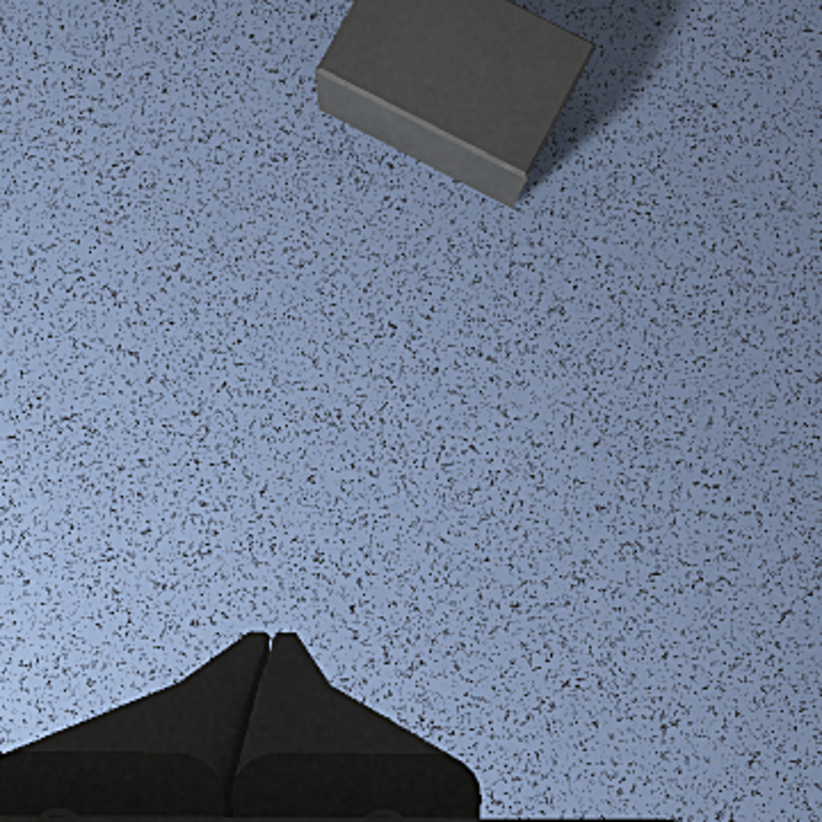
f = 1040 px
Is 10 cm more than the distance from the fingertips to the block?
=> Nope.
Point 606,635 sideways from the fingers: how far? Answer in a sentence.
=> I'd say 9.6 cm right.
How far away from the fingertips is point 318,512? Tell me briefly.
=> Around 18.9 cm to point 318,512.
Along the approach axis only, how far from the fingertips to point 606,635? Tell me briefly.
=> Roughly 17.1 cm ahead of the tips.
